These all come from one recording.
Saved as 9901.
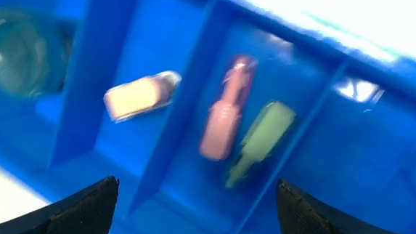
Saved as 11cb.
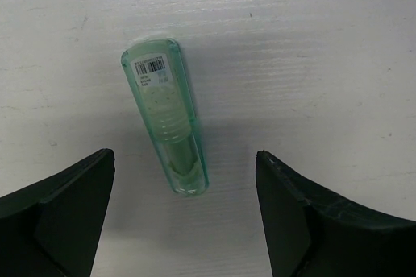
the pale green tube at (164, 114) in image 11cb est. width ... 26 millimetres
